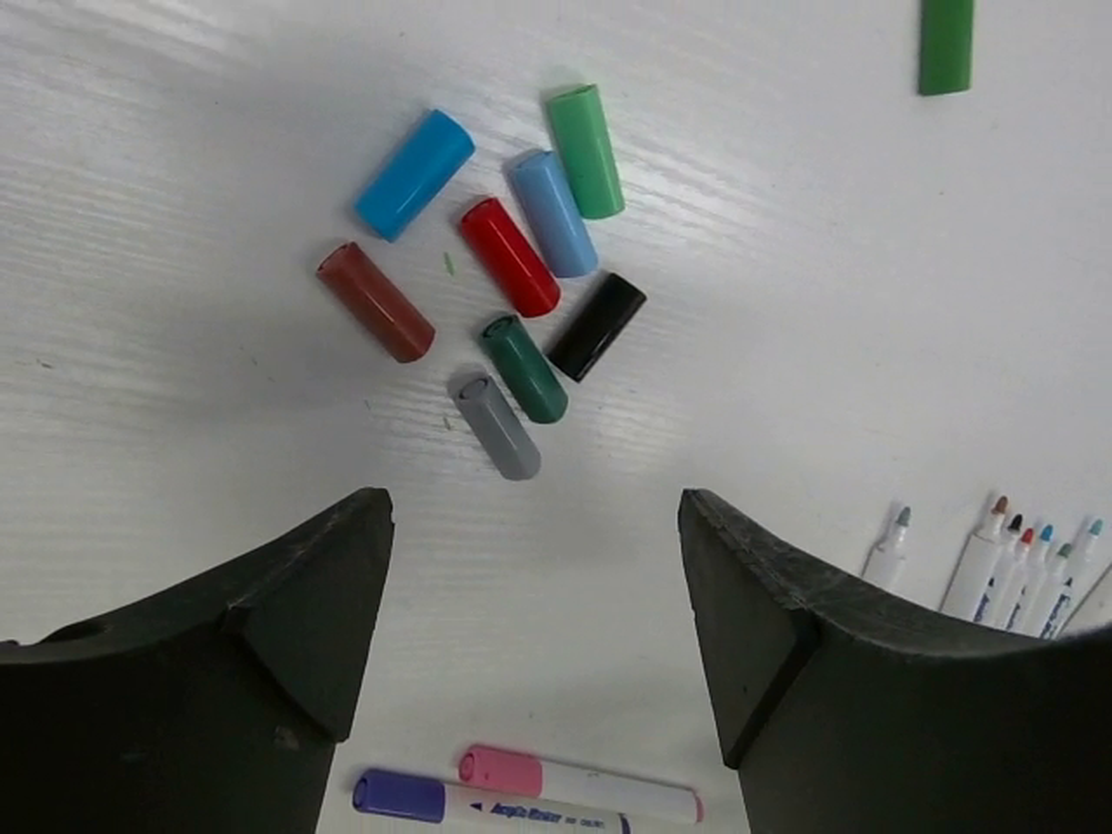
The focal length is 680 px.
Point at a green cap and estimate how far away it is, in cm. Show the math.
Position in the image: (577, 117)
Edge pixels: (570, 91), (601, 217)
Size in the image = sqrt((601 - 570)^2 + (217 - 91)^2) = 130 px
Physical size: about 3.0 cm
Distance = focal length * physical size / size in the image = 680 * 3.0 / 130 = 15.7 cm
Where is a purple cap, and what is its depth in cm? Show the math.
Position in the image: (388, 794)
Edge pixels: (356, 788), (445, 803)
Size in the image = sqrt((445 - 356)^2 + (803 - 788)^2) = 90 px
Physical size: about 3.1 cm
Distance = focal length * physical size / size in the image = 680 * 3.1 / 90 = 23.4 cm
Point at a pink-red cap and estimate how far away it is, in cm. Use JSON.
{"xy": [489, 768], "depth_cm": 23.6}
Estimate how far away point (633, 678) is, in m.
0.253
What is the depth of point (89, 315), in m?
0.146
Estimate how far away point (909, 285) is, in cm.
23.0
